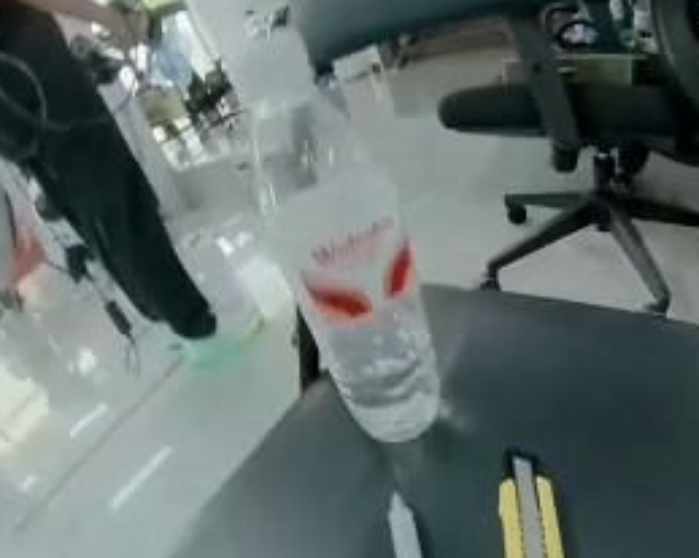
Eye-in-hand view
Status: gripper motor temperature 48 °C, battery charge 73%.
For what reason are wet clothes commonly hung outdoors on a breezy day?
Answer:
The moving air helps the water evaporate, so the clothes dry more quickly.
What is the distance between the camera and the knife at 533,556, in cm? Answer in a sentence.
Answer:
That's 15.7cm.
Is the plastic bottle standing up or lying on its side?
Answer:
Standing up
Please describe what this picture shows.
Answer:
A clear plastic bottle with red markings is on a dark surface in front of a yellow-edged cutter, with a wheeled office chair and a person in dark trousers in the background.
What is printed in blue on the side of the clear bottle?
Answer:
The printing on the clear bottle is red rather than blue.
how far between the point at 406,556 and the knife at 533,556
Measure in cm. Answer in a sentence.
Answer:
It comes to 6.6cm.
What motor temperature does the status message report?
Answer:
48 °C
